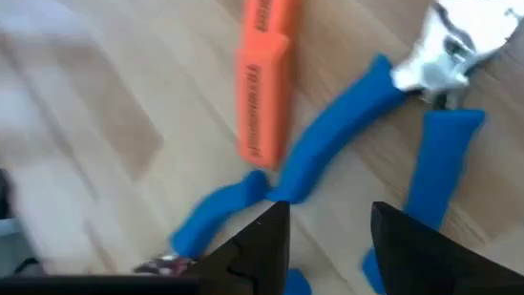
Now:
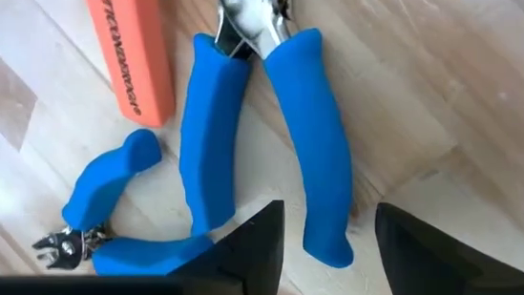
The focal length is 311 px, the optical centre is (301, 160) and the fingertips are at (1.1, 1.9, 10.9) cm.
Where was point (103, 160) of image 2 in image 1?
[220, 194]
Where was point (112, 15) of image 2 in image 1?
[253, 78]
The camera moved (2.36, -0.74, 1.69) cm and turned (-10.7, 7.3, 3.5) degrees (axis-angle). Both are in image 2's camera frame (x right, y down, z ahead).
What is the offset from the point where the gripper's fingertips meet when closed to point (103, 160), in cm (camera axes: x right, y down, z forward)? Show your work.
In image 1: (220, 194)
Lens distortion: small
With the camera's turn undone = (220, 194) rotated by (10.7, -7.3, -3.5) degrees = (177, 142)
Disparity in x = 177 - 103 = 74 px
Pixels from centre = 177 - 301 = -124 px
Depth = (focal length * move right - pixels from centre * move ahead) / disparity = (311 * 2.36 - (-124) * 1.69) / 74 = (733.96 - (-209.56)) / 74 = 943.52 / 74 = 12.8 cm
Right of the camera ≈ -8.3 cm
Down from the camera ≈ 0.0 cm
From the fingertips = (right, down, depth) - fingertips = (-8.3, 0.0, 12.8) - (1.1, 1.9, 10.9) = (-9.4, -1.9, 1.9) cm
Between the fingers? no
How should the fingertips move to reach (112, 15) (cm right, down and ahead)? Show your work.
In image 1: (253, 78)
Lens distortion: small
With the camera's turn undone = (253, 78) rotated by (10.7, -7.3, -3.5) degrees = (199, 13)
Disparity in x = 199 - 112 = 87 px
Pixels from centre = 199 - 301 = -102 px
Depth = (focal length * move right - pixels from centre * move ahead) / disparity = (311 * 2.36 - (-102) * 1.69) / 87 = (733.96 - (-172.38)) / 87 = 906.34 / 87 = 10.4 cm
Right of the camera = (x - centre x) * depth / focal length = (112 - 301) * 10.4 / 311 = -6.3 cm
Down from the camera = (y - centre y) * depth / focal length = (15 - 160) * 10.4 / 311 = -4.8 cm
From the fingertips = (right, down, depth) - fingertips = (-6.3, -4.8, 10.4) - (1.1, 1.9, 10.9) = (-7.4, -6.7, -0.5) cm
Between the fingers? no
